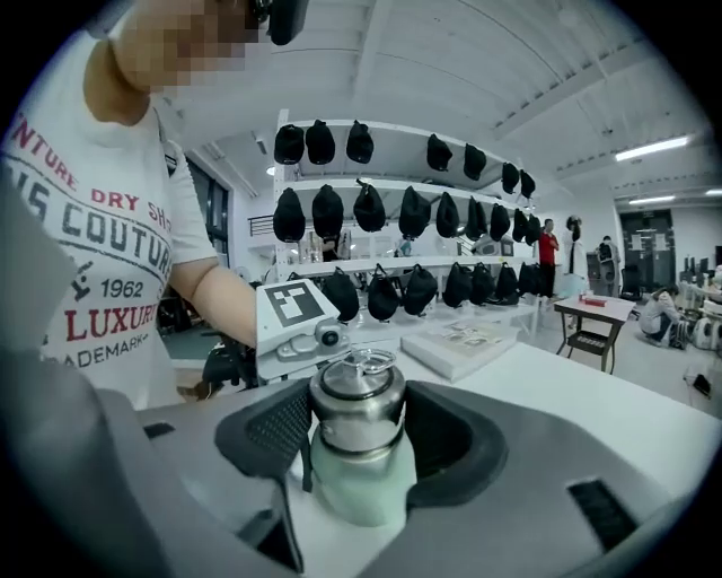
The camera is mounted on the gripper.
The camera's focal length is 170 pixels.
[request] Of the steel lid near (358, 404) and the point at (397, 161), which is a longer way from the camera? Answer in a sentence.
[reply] Between the steel lid near (358, 404) and the point at (397, 161), the object deeper in the scene is the point at (397, 161).
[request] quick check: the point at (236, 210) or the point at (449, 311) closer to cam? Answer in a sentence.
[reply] The point at (236, 210) and the point at (449, 311) differ in depth, and the closer of them is the point at (449, 311).
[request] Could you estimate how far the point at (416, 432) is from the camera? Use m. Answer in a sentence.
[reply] The camera is separated from the point at (416, 432) by 0.082 m.
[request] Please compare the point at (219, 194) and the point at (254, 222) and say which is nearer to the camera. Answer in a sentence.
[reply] Between the point at (219, 194) and the point at (254, 222), the one more in the foreground is the point at (219, 194).
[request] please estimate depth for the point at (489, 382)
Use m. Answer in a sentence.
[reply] The distance between the camera and the point at (489, 382) comes out to 0.231 m.
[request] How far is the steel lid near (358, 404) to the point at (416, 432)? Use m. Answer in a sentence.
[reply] Measured in 3D, the distance from the steel lid near (358, 404) to the point at (416, 432) is 0.041 m.
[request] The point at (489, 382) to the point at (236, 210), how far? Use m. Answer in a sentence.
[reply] Taking depth into account, the point at (489, 382) and the point at (236, 210) are 7.176 m apart.
